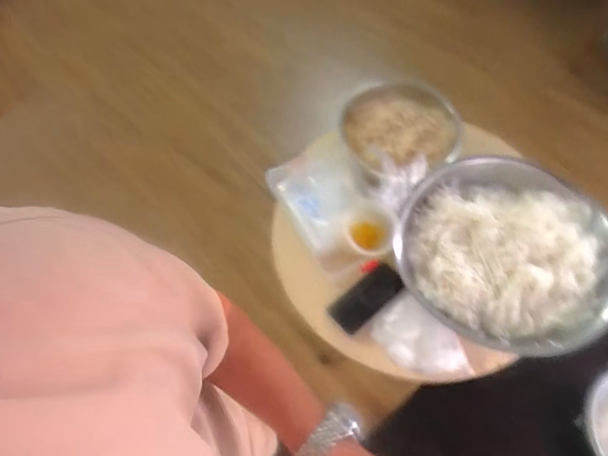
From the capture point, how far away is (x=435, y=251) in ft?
2.069

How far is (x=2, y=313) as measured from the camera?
164 mm

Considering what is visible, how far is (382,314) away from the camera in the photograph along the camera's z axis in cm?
65.5

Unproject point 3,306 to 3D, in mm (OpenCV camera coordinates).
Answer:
(-123, 32, 165)

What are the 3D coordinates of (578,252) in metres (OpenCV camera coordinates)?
(0.440, 0.039, 0.585)

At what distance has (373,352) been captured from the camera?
64.8cm

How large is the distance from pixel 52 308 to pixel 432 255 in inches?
22.08

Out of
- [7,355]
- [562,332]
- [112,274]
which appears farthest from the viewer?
[562,332]

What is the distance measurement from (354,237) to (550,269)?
319 millimetres

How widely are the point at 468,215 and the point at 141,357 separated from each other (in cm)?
55.8

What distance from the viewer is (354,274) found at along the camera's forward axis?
0.686 metres

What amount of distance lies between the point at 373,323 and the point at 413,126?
0.365 metres

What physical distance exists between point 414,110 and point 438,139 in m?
0.102

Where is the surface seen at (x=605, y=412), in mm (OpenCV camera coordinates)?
(475, 290, 573)

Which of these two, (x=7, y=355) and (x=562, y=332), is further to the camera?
(x=562, y=332)

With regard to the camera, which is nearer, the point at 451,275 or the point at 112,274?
the point at 112,274

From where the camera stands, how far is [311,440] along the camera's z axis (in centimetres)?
34.1

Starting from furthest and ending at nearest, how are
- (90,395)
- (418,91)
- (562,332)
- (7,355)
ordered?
(418,91)
(562,332)
(90,395)
(7,355)

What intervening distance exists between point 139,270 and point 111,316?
0.033 m

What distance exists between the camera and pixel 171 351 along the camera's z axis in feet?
0.803

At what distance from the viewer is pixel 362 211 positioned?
61.2cm

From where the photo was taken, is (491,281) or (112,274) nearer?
(112,274)

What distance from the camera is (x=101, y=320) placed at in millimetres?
199
